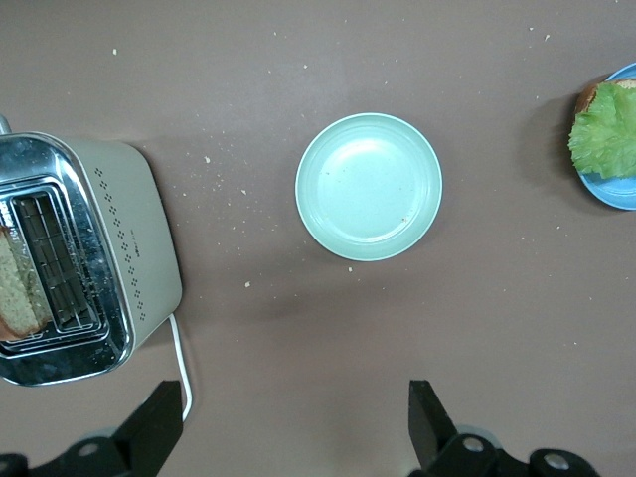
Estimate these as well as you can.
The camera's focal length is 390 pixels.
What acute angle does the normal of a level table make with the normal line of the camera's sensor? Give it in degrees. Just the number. 11
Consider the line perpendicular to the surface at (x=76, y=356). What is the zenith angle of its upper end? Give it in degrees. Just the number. 2
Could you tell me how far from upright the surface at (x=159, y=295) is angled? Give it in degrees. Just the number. 2
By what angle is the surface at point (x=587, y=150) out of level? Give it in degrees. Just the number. 16
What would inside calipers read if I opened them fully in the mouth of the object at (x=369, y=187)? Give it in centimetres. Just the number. 19
